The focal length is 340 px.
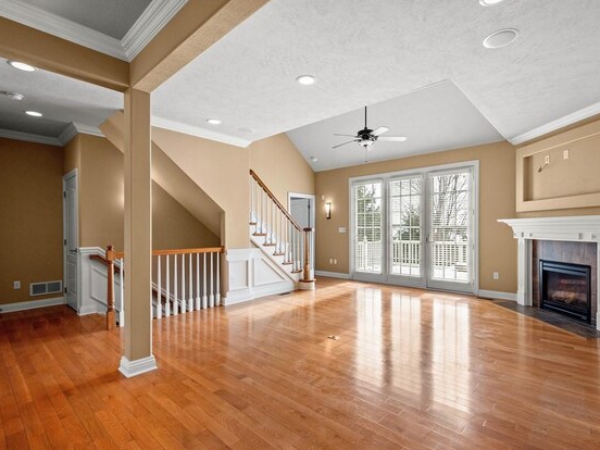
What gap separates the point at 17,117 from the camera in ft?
14.9

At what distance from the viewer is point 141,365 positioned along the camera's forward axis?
2.98 meters

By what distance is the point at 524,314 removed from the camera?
4833mm

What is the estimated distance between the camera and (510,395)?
2.53 m

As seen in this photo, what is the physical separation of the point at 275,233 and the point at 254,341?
3431 mm

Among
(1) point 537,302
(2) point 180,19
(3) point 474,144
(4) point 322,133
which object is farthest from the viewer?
(4) point 322,133

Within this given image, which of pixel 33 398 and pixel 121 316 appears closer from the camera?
pixel 33 398

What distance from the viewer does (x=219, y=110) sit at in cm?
430

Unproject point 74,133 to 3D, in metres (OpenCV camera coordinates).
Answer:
(-3.35, -1.36, 5.07)

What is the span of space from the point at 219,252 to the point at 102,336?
2.04m

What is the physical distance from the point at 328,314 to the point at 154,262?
285cm

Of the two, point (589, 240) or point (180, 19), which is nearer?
point (180, 19)

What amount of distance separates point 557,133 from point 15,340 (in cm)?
748

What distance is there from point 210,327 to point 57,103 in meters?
3.25

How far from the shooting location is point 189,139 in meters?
5.13

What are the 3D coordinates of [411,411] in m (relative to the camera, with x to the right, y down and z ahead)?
(0.77, 1.29, 2.32)

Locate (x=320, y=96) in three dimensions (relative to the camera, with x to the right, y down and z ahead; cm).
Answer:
(23, -145, 379)

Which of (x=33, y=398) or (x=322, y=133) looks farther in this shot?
(x=322, y=133)

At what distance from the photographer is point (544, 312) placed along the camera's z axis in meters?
4.94

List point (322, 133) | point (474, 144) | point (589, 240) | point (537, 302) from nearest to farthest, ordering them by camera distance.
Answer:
1. point (589, 240)
2. point (537, 302)
3. point (474, 144)
4. point (322, 133)

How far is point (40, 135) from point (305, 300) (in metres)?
5.02

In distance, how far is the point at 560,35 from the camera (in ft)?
8.63

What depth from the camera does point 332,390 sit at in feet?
8.61
